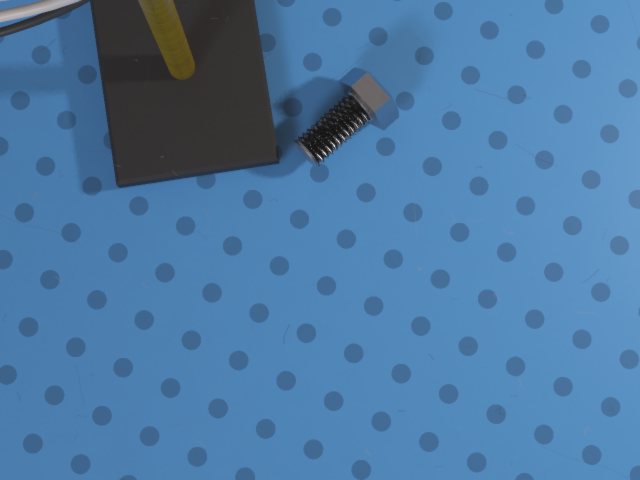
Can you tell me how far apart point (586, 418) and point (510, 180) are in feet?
0.438

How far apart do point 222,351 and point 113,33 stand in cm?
17.9

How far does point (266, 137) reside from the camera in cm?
61.8

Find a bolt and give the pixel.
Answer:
[349,116]

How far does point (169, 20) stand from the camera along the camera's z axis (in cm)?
51.7

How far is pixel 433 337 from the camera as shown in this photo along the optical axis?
2.046ft

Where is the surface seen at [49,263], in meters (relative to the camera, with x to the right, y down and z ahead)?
(-0.145, 0.013, 0.624)

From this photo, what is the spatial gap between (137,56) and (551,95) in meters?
0.225

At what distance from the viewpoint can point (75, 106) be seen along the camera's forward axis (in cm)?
63.2

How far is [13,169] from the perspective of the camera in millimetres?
628

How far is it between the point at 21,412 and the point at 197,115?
0.598 feet

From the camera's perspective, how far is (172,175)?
2.021ft

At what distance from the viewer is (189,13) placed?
0.623m

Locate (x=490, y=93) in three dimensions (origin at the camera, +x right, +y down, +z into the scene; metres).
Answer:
(0.093, -0.080, 0.638)

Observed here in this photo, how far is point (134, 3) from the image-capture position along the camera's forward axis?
0.623 m
